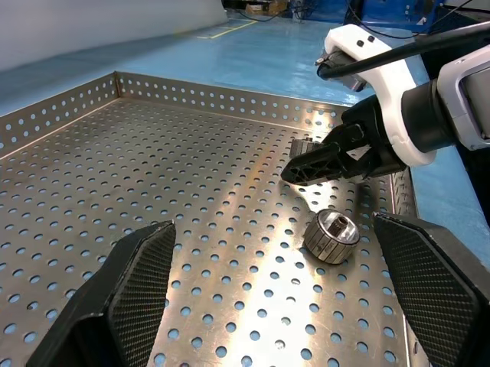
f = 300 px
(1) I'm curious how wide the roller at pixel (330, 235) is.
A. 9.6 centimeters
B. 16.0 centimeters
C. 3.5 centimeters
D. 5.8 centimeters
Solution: C
